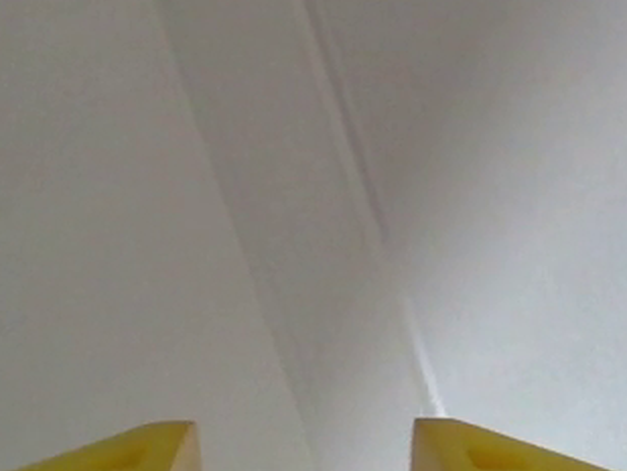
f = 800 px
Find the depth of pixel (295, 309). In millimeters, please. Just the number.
232

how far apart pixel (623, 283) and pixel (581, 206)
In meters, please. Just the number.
0.03

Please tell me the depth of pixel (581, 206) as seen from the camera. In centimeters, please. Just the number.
23

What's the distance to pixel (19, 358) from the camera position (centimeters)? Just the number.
19

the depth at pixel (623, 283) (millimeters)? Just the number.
235

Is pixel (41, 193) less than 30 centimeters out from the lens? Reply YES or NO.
YES.

